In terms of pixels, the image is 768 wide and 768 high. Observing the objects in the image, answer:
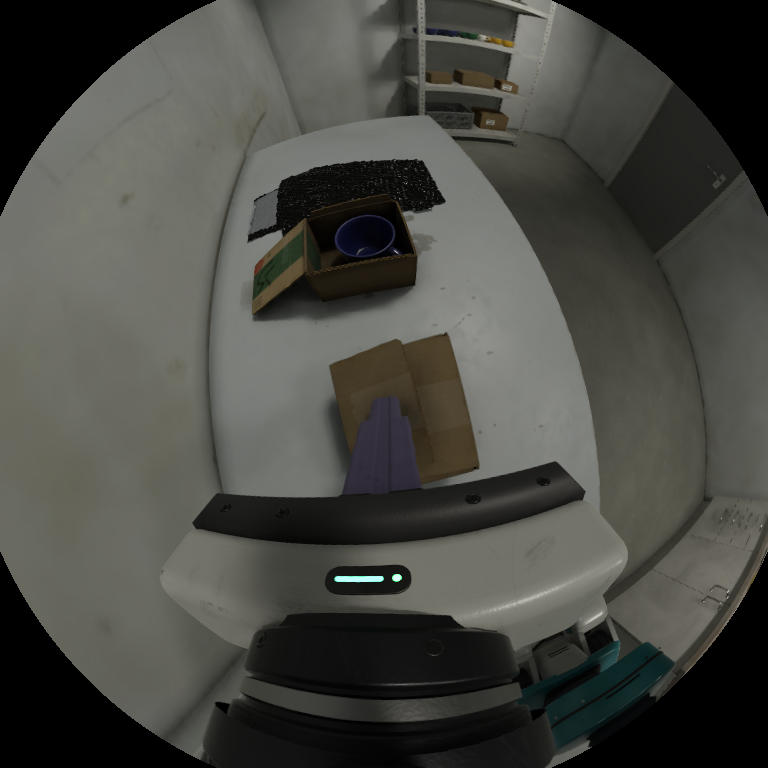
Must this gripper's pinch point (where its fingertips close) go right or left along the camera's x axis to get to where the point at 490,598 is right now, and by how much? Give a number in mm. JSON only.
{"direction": "right", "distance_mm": 19}

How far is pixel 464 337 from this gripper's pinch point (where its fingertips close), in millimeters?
189

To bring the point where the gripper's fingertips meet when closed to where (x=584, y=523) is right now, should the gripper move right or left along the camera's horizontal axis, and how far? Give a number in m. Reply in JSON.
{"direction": "right", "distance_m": 0.048}

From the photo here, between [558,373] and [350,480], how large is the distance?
1.161ft

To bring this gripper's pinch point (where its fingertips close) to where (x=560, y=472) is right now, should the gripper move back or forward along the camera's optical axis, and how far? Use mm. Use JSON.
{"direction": "back", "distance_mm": 142}

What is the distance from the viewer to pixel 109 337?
16.1 cm

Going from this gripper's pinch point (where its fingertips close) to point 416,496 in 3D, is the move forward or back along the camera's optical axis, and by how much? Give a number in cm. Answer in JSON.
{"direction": "back", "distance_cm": 13.6}

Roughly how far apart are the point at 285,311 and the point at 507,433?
1.218 feet

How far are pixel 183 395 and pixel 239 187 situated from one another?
569 mm

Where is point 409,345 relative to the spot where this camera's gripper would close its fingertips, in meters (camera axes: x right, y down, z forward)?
(0.023, -0.060, 0.042)

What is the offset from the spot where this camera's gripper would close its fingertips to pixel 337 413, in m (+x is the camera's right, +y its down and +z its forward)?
(-0.064, 0.017, 0.123)

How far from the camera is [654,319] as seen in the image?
3.119 feet

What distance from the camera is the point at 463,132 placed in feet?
3.921

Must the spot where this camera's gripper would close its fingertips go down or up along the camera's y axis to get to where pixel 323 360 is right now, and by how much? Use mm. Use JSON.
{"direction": "up", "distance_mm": 55}

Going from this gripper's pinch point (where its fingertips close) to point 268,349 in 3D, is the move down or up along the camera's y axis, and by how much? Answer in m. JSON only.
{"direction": "up", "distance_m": 0.074}

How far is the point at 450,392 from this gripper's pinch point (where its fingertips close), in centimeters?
7.0

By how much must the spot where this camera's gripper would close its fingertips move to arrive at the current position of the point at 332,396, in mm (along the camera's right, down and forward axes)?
(-72, -5, 127)

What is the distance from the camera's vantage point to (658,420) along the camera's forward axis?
0.854m

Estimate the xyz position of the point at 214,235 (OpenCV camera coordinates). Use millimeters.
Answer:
(-360, -315, 386)

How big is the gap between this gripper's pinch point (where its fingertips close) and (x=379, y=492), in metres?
0.118
